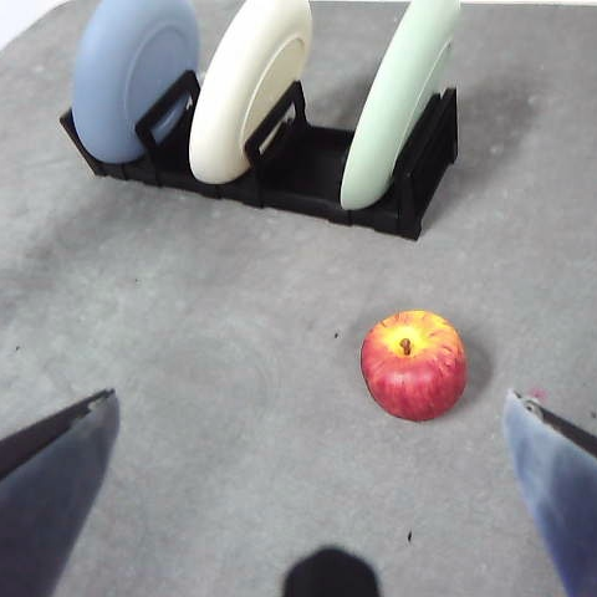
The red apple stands 63 mm high.
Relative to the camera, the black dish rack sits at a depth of 589 mm.
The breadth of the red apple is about 68 mm.
